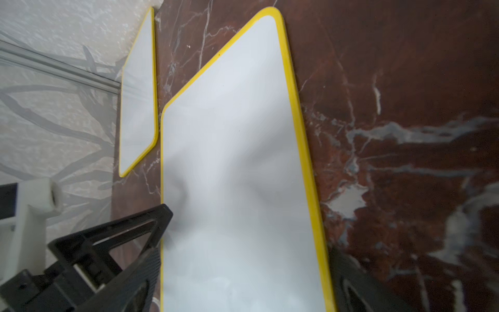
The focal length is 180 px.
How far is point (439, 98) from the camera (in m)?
0.076
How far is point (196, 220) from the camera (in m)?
0.186
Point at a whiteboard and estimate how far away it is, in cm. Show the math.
Pixel: (139, 98)
Endpoints: (137, 162), (142, 24)
Size in pixels = √((142 - 137)² + (162 - 24)²) = 138 px
Actual size ≈ 29.8 cm
Distance = focal length × actual size / size in pixels = 180 × 29.8 / 138 = 38.9 cm
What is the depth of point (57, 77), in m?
0.478
